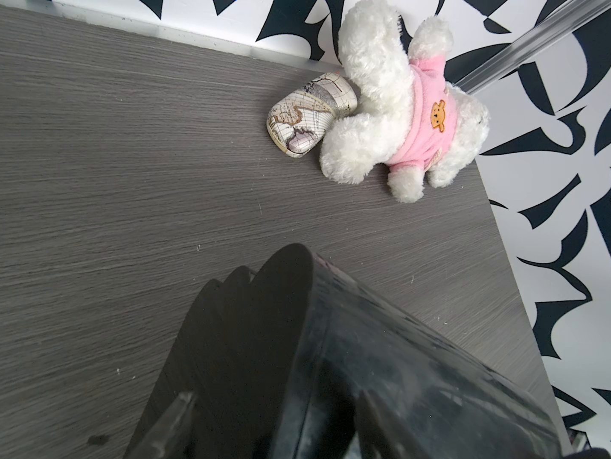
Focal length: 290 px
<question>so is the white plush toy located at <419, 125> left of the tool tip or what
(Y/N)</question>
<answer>N.</answer>
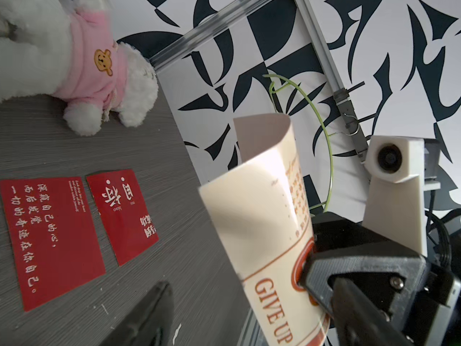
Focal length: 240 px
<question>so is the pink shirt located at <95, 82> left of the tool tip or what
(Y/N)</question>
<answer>Y.</answer>
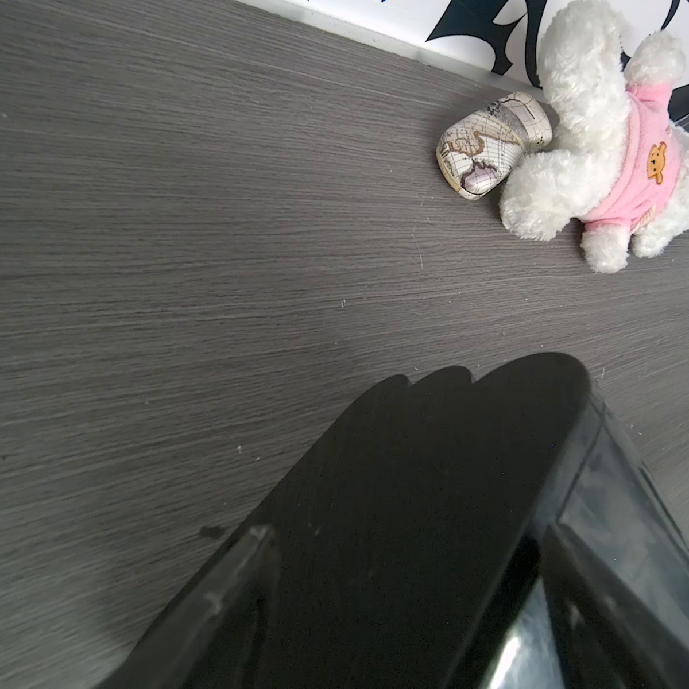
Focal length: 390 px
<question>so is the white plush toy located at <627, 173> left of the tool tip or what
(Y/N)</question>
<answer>N.</answer>
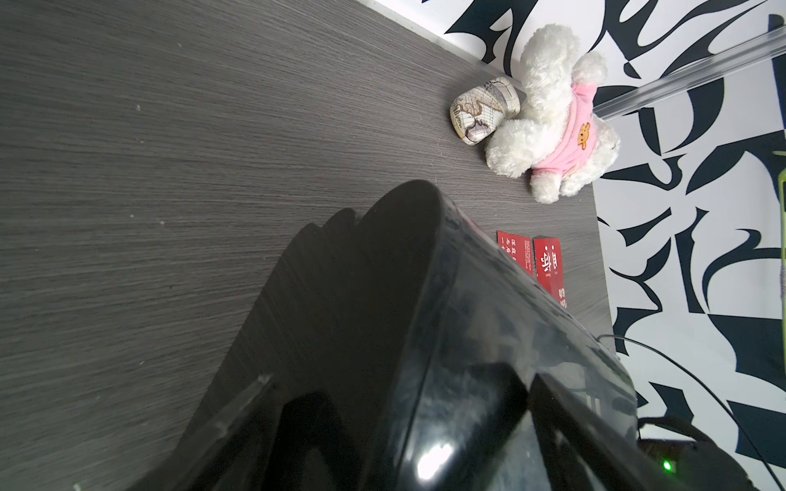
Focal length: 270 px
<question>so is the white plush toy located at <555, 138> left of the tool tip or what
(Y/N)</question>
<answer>N.</answer>
